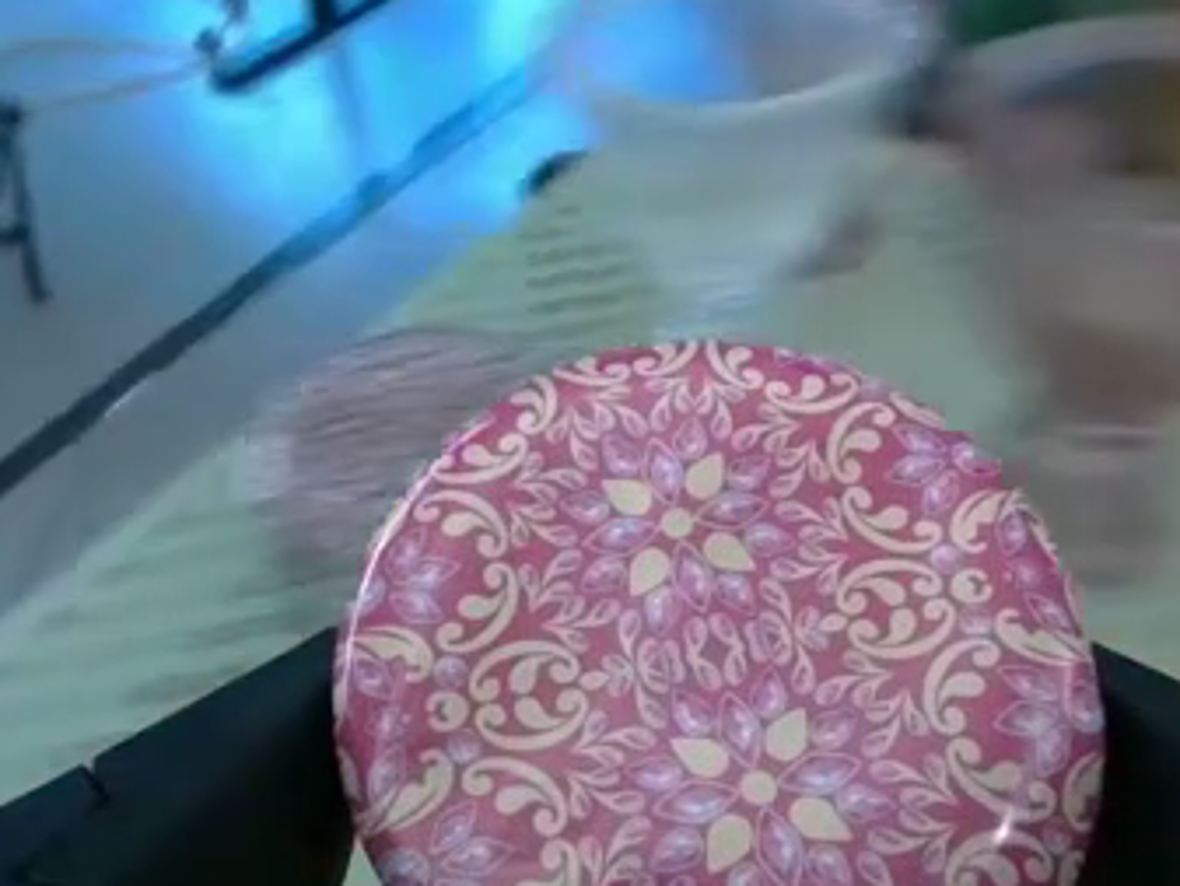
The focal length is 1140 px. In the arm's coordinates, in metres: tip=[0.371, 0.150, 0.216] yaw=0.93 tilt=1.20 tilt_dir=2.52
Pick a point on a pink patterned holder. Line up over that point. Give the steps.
Pink patterned holder: at (716, 698)
Spot straight below the gripper: (696, 681)
Gap right in the picture ≈ 0.001 m
Gap up in the picture ≈ -0.016 m
Picture right, in the arm's axes = (cos(yaw), sin(yaw)) = (cos(0.93), sin(0.93)) = (0.598, 0.802)
Picture up, in the arm's axes = (-sin(yaw), cos(yaw)) = (-0.802, 0.598)
Move = gap right × picture right + gap up × picture up = 0.001 × (0.598, 0.802) + (-0.016) × (-0.802, 0.598) = (0.013, -0.009) m
Goal = tip + move = (0.371, 0.150) + (0.013, -0.009) = (0.384, 0.141) m
Length of the move = √(0.013² + (-0.009)²) = 0.016 m
Lined up before the move (within 0.02 m)? 0.016 < 0.02, so yes
